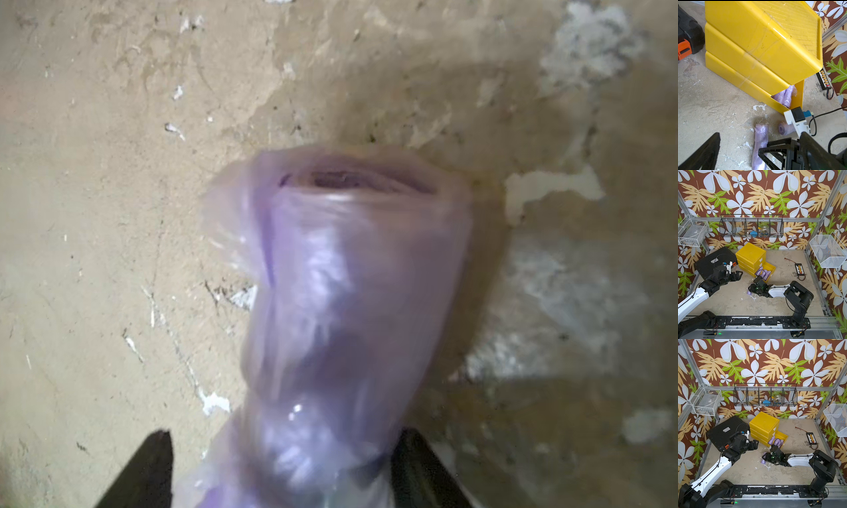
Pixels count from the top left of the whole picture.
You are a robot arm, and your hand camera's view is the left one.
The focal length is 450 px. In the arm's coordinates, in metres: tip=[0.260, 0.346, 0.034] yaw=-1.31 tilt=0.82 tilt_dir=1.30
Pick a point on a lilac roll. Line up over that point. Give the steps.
Lilac roll: pixel (343, 301)
Spot straight below the gripper: (282, 456)
Error right in the image ≈ 0.017 m
Error up in the image ≈ 0.036 m
Image right, in the arm's axes = (cos(yaw), sin(yaw)) = (cos(-1.31), sin(-1.31)) = (0.258, -0.966)
Image up, in the arm's axes = (-sin(yaw), cos(yaw)) = (0.966, 0.258)
Move = error right × image right + error up × image up = 0.017 × (0.258, -0.966) + 0.036 × (0.966, 0.258) = (0.039, -0.007) m
Target = tip + move = (0.260, 0.346) + (0.039, -0.007) = (0.299, 0.339) m
Length of the move = √(0.039² + (-0.007)²) = 0.040 m
Lined up to begin with (within 0.02 m)? 0.040 ≥ 0.02, so no
